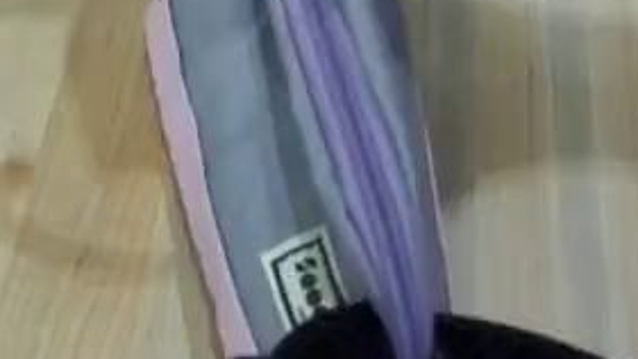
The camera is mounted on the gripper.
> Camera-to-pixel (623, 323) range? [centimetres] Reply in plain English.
That's 30.2 cm.
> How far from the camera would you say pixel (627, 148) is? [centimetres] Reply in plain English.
Approximately 34.5 cm.
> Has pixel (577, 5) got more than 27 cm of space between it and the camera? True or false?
true
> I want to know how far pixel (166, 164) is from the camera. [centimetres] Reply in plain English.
Approximately 30.2 cm.
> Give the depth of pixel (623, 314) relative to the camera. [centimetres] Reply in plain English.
Estimated at 30.3 cm.
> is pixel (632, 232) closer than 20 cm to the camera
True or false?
false
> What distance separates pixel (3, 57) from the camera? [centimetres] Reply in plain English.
About 31.7 cm.
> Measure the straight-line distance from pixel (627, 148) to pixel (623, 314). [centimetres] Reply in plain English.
Around 7.3 cm.
